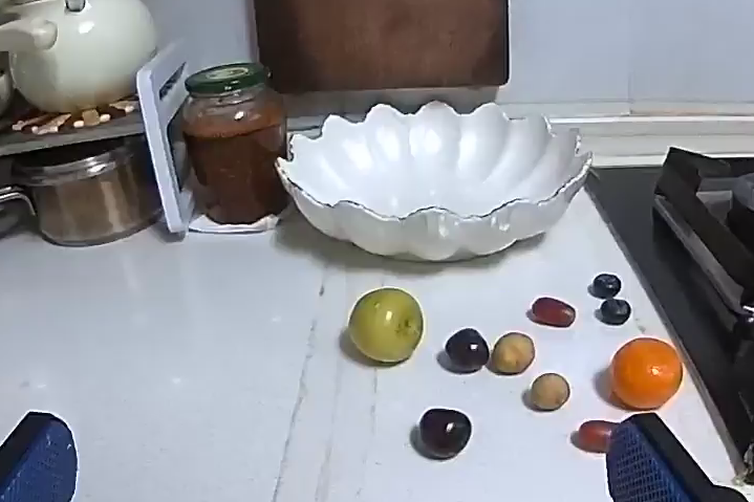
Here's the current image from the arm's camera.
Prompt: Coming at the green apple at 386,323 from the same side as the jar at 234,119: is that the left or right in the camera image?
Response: left

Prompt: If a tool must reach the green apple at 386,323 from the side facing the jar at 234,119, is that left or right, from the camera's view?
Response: left

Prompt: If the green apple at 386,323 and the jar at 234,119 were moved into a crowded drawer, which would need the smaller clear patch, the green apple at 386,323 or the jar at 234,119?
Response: the green apple

